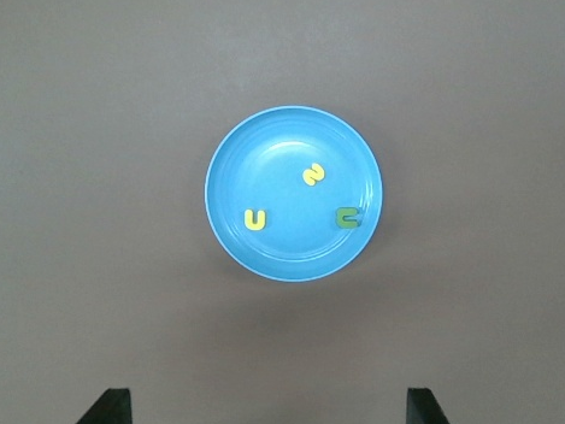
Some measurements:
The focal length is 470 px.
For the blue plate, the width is 198 mm.
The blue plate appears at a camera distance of 539 mm.
